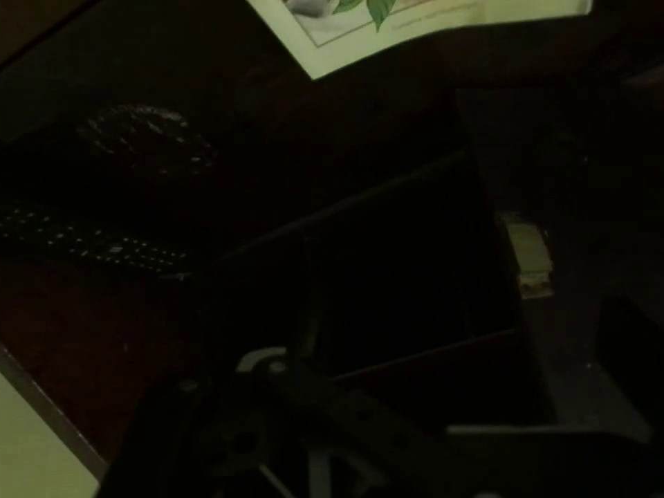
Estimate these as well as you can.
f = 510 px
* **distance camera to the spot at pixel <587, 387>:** 22 centimeters.
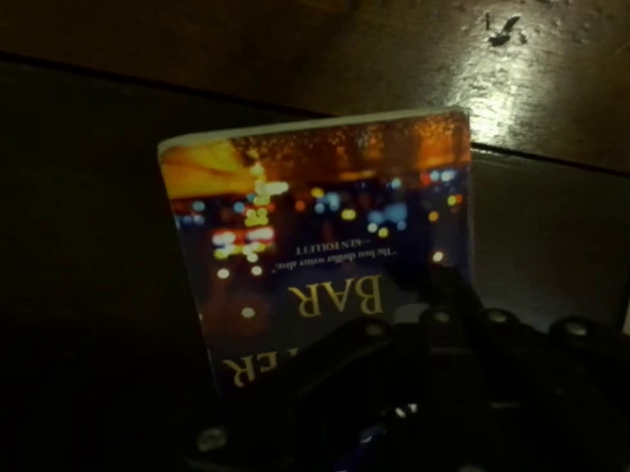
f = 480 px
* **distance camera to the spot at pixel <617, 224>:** 20 centimeters.
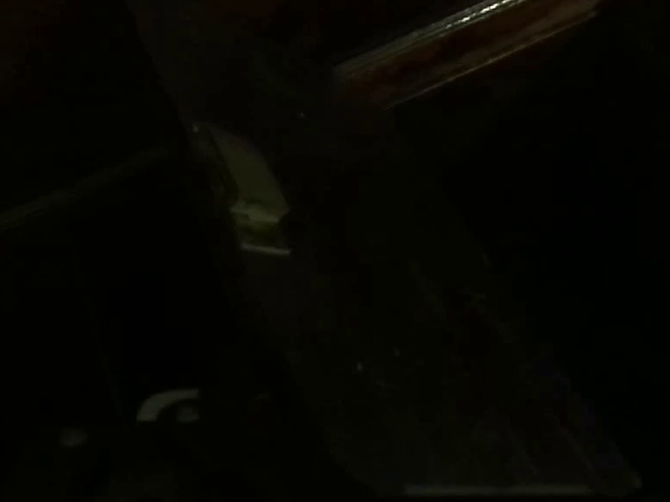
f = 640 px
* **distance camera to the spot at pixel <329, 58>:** 31 centimeters.
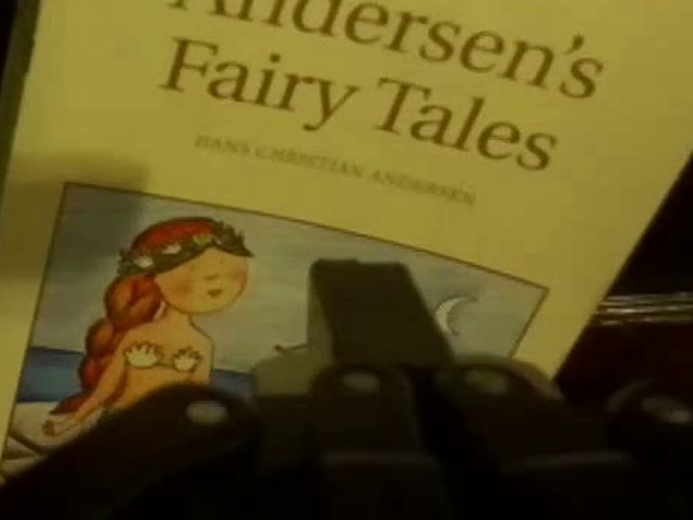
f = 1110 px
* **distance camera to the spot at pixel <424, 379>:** 14 centimeters.
